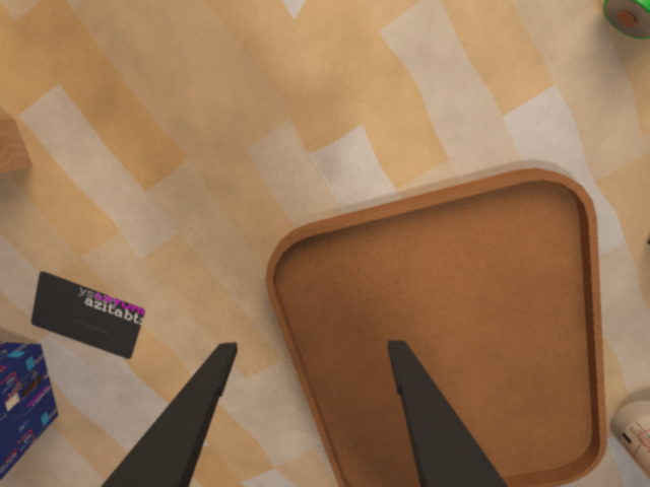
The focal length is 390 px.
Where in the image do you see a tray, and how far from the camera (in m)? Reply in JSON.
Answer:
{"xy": [465, 317], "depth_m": 0.306}

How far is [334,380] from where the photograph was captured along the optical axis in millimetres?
332

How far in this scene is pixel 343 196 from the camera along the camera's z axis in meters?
0.28

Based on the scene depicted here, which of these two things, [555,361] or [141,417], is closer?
[555,361]

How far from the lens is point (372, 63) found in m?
0.25

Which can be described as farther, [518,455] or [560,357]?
[518,455]

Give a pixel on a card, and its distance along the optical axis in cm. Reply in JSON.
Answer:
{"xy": [86, 316], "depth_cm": 32.1}

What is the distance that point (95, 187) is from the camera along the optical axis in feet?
0.93

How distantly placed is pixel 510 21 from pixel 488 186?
9.9cm

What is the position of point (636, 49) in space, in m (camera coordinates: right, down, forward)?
(0.191, -0.119, 0.240)

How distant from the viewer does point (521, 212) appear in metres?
0.28

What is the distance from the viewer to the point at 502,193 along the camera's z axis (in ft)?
0.89

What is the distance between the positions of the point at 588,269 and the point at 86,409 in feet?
1.42

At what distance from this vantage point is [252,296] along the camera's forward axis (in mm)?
310

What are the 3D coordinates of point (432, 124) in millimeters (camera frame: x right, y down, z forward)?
(71, -79, 260)

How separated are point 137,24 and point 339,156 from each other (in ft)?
0.50

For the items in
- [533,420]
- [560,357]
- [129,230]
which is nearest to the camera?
[129,230]

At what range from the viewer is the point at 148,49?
0.820 feet

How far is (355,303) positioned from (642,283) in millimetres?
215
